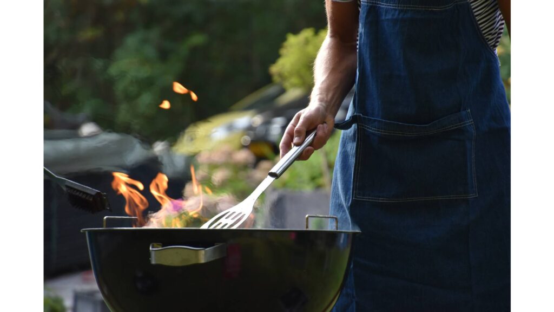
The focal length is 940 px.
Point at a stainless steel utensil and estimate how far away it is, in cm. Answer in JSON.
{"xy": [248, 203], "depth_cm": 184.6}
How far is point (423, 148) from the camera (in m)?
1.990
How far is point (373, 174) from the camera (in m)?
2.019
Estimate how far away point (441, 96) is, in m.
1.989
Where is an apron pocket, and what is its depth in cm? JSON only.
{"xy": [414, 160], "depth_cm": 198.7}
